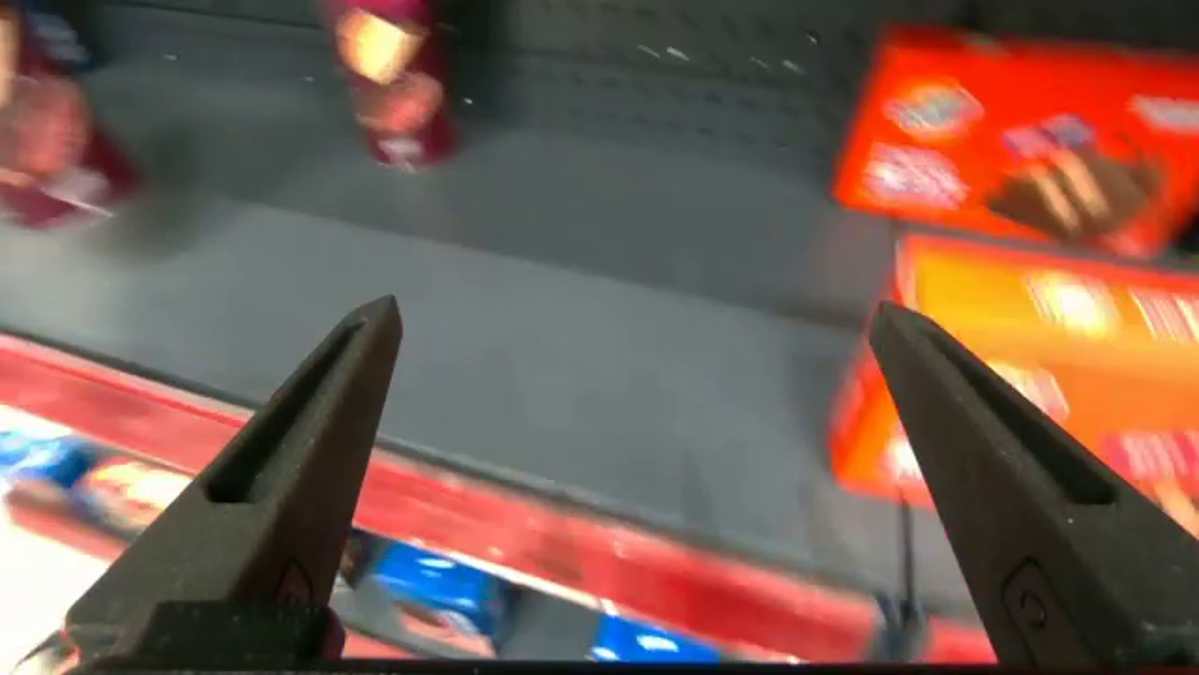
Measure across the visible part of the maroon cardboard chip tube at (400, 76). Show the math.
True size ~ 6.2 cm
Endpoints: (352, 87), (443, 67)
Size in the image = sqrt((443 - 352)**2 + (87 - 67)**2) = 93 px
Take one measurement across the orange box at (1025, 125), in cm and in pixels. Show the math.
True size ~ 10.7 cm
Endpoints: (1011, 235), (1037, 42)
Size in the image = sqrt((1037 - 1011)**2 + (235 - 42)**2) = 195 px
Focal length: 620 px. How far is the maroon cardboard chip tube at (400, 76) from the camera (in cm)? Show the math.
Depth = focal length * true size / size in the image = 620 * 6.2 / 93 = 41.3 cm
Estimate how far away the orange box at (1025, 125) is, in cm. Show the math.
Depth = focal length * true size / size in the image = 620 * 10.7 / 195 = 34.0 cm
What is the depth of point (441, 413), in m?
0.293
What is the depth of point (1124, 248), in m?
0.352
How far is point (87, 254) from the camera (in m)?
0.374
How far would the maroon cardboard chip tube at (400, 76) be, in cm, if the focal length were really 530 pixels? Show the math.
Depth = focal length * true size / size in the image = 530 * 6.2 / 93 = 35.3 cm
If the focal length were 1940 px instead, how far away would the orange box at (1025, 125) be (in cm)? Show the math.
Depth = focal length * true size / size in the image = 1940 * 10.7 / 195 = 106.5 cm
